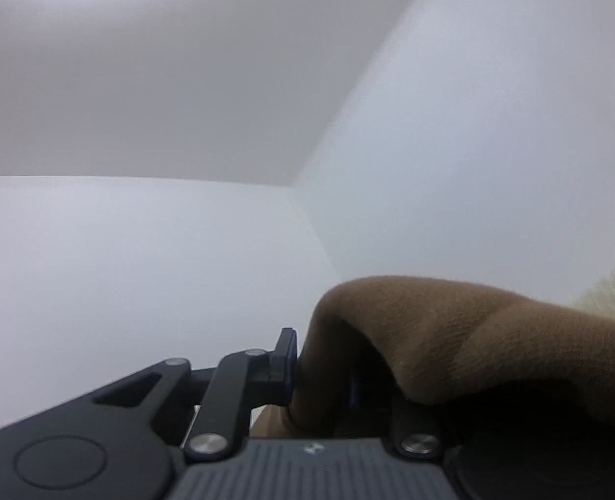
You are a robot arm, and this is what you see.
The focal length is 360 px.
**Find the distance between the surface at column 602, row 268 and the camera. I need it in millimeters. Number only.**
867

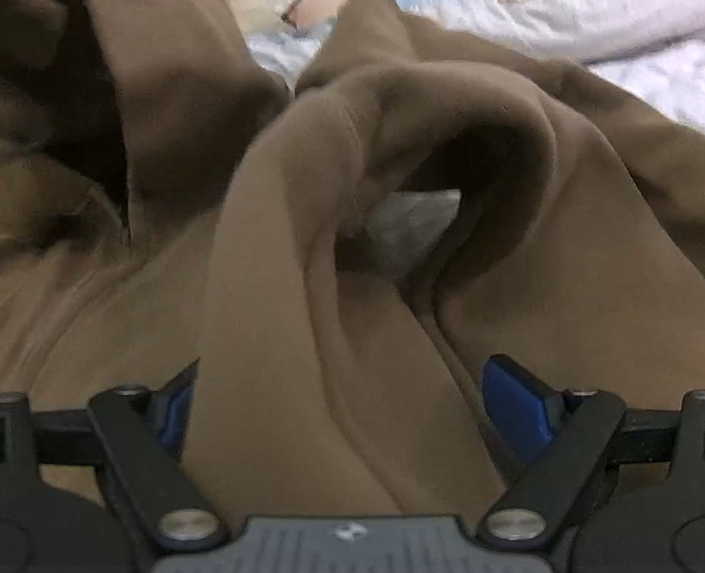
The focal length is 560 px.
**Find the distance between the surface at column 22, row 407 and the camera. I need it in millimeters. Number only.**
82

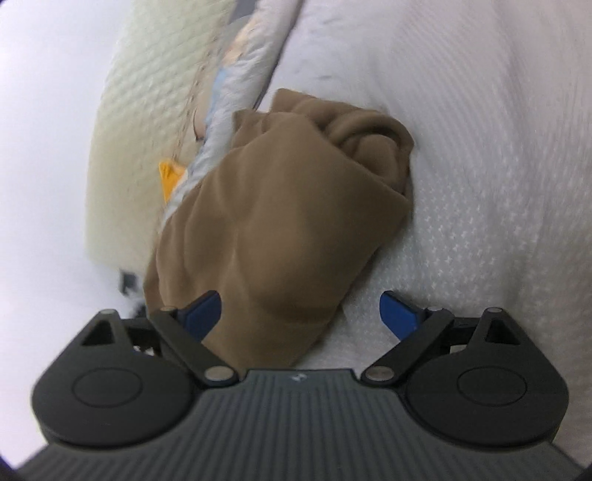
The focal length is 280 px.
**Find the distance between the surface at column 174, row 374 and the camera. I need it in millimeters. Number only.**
54

